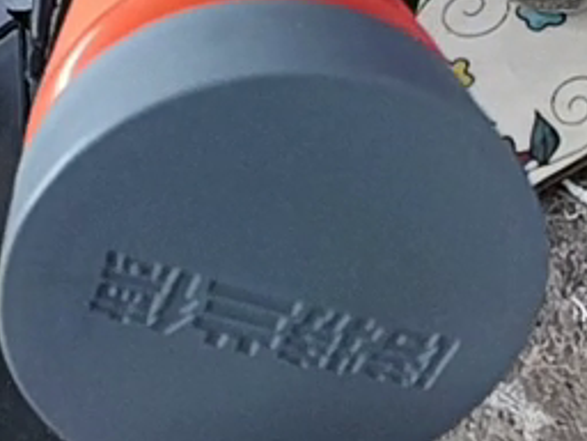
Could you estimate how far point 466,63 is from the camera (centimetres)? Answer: Along the camera's viewing axis, point 466,63 is 48.7 centimeters out.
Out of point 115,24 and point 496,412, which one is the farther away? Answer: Of the pair point 115,24 and point 496,412, the one farther out is point 496,412.
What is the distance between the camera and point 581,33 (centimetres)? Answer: Seen from the camera, point 581,33 lies at a depth of 45.8 centimeters.
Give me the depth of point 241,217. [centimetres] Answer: The picture puts point 241,217 at a depth of 6.3 centimeters.
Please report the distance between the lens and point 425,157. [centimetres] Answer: Point 425,157 has a depth from the camera of 6.2 centimeters.
